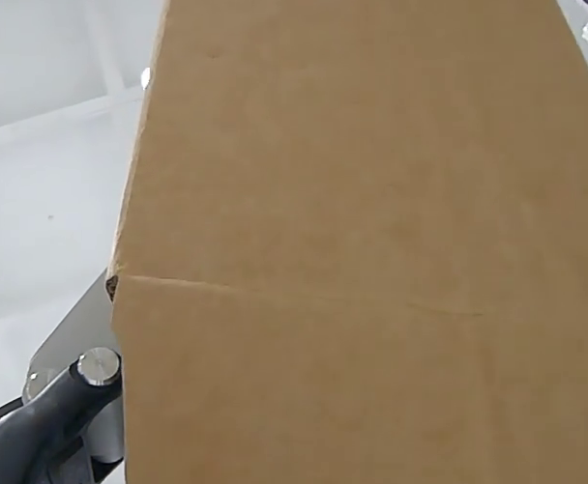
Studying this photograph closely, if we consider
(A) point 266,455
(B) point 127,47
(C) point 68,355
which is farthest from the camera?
(B) point 127,47

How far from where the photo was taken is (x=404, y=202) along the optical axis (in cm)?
8.4

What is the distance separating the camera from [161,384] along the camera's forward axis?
0.059 metres

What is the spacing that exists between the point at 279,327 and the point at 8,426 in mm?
47

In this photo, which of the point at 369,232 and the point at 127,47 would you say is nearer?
the point at 369,232

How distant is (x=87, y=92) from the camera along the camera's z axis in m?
2.735

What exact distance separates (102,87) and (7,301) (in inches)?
70.40

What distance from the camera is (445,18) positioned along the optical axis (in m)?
0.107

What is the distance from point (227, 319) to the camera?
0.066 metres

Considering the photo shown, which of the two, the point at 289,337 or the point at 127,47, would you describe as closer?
the point at 289,337

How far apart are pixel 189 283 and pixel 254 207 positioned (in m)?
0.017

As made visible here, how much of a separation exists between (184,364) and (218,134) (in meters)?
0.039

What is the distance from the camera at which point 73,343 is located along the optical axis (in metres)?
0.087

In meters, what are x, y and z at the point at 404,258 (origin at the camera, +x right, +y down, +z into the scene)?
(0.017, 0.003, 0.081)

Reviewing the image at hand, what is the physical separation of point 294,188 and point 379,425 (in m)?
0.037

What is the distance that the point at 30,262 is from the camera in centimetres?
307.6

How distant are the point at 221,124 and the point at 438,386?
0.175ft

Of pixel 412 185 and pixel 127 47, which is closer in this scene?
pixel 412 185

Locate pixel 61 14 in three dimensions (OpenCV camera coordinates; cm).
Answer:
(-137.0, -135.3, 247.9)

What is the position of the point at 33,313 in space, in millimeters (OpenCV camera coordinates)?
(-2053, 599, 3284)

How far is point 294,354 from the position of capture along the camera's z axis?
0.068 metres

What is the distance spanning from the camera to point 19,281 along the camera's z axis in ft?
10.190

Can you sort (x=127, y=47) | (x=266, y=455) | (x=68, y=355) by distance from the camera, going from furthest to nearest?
1. (x=127, y=47)
2. (x=68, y=355)
3. (x=266, y=455)
